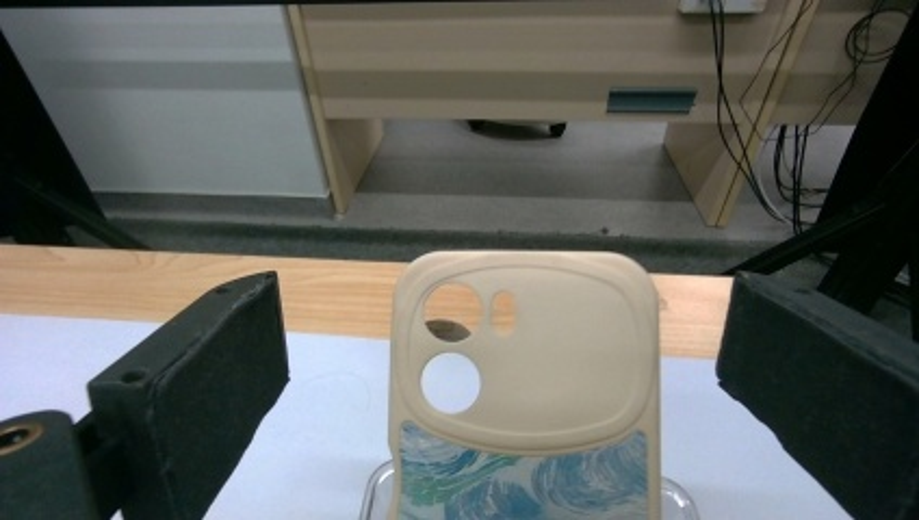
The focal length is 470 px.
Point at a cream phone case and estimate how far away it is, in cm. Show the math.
Pixel: (545, 453)
Opposite edges: (391, 385), (657, 385)
Span in pixels = 657 − 391 = 266 px
Real span ≈ 8.0 cm
Depth = focal length × real span / span in pixels = 470 × 8.0 / 266 = 14.1 cm
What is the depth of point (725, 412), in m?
0.242
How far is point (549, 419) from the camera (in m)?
0.140
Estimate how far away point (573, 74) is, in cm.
119.3
